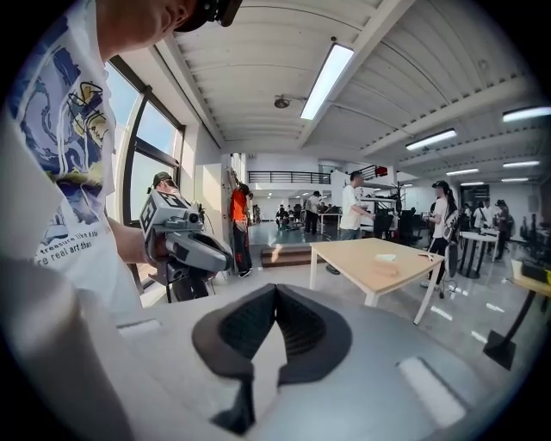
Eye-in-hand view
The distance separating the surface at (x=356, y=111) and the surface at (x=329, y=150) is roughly 1.38 metres.
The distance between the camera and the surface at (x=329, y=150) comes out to 3.03 metres.
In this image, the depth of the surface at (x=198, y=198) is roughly 1.70 metres.
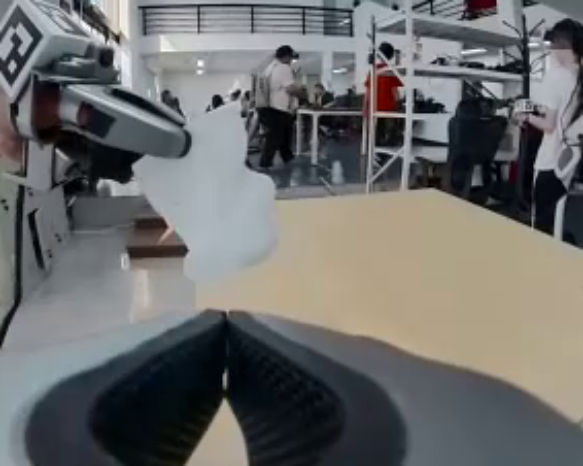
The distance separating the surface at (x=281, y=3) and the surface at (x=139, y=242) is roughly 4.21 metres.
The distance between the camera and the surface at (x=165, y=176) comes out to 0.23 metres.
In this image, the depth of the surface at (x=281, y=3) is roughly 4.02 metres.
